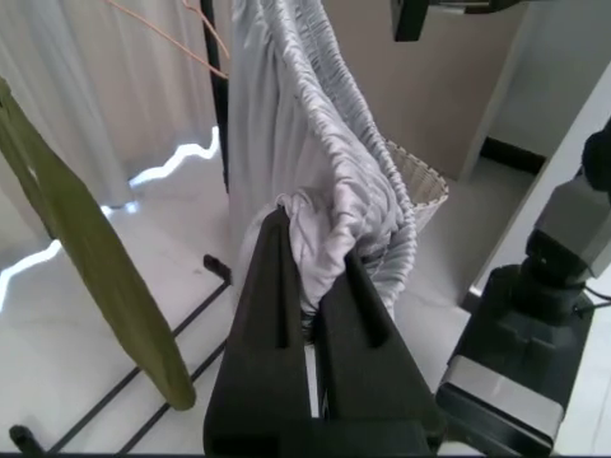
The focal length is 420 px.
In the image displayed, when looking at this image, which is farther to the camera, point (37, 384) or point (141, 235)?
point (141, 235)

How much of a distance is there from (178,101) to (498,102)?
1.154 meters

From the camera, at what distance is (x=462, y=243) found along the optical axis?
146.9 cm

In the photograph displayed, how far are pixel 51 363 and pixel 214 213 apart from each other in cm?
72.0

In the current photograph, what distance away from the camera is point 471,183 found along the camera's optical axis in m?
1.676

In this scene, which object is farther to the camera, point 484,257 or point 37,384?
point 484,257

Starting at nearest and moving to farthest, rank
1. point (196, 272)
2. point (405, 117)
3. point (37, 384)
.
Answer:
point (37, 384) → point (196, 272) → point (405, 117)

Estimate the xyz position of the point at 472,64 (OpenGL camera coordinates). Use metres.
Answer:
(0.553, 0.549, -1.439)

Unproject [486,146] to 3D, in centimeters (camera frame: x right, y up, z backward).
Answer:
(71.5, 32.7, -172.5)

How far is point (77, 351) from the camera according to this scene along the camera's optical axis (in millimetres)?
1139

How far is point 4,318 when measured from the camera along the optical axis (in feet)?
3.945

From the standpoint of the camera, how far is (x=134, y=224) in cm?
147.3

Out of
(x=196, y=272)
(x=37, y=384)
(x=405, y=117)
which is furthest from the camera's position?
(x=405, y=117)

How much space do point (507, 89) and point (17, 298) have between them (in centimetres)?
182.3

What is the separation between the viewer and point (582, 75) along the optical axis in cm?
141.5

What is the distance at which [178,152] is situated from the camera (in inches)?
67.31

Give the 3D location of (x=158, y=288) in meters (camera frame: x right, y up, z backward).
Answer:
(-0.473, -0.191, -1.294)

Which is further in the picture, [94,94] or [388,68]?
[388,68]

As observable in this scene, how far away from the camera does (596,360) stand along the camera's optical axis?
115.3cm

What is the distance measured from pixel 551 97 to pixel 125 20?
143.4 cm

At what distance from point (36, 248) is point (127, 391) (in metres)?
0.653

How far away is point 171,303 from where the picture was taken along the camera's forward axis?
1.259 metres

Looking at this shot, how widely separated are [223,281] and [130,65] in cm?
78.7
